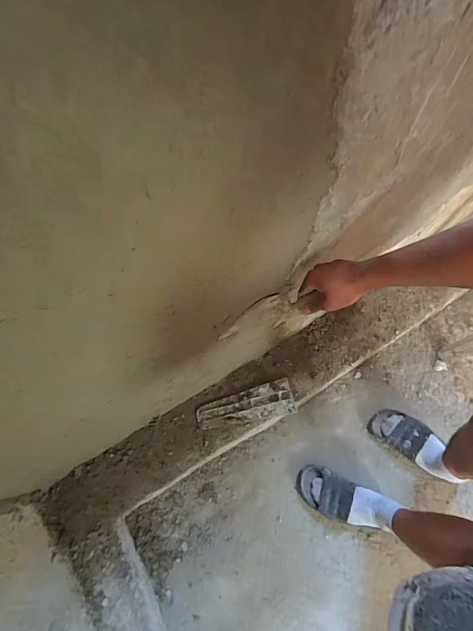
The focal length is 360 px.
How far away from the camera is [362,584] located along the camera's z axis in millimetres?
1005

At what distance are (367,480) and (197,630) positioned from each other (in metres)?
0.611

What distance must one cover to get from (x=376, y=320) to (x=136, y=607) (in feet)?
3.395

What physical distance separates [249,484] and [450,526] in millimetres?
531

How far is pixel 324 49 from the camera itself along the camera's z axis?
0.910 ft

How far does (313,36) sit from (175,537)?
3.794 feet

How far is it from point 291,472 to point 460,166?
2.967ft

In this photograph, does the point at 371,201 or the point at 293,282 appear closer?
the point at 371,201

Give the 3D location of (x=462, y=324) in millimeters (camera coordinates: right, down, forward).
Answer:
(776, 31, 1232)

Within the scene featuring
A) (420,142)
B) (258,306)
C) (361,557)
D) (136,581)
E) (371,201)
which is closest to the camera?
(420,142)

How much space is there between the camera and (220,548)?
40.36 inches

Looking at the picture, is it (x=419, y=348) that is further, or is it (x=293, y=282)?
(x=419, y=348)

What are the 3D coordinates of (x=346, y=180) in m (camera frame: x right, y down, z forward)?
(0.148, -0.181, 0.482)

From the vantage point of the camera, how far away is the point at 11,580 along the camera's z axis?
724 mm

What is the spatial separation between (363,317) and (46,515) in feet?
3.493

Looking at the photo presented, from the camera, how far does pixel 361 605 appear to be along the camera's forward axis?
98.7 cm

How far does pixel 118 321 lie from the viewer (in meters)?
0.454

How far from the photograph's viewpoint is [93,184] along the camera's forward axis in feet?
0.847

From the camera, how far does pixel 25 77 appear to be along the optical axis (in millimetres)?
185

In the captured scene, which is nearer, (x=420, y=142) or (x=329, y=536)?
(x=420, y=142)

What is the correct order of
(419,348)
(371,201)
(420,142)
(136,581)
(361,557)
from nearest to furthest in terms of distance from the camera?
1. (420,142)
2. (371,201)
3. (136,581)
4. (361,557)
5. (419,348)

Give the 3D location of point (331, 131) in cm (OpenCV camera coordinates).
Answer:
(9.8, -18.9, 36.9)

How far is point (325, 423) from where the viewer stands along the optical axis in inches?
44.89
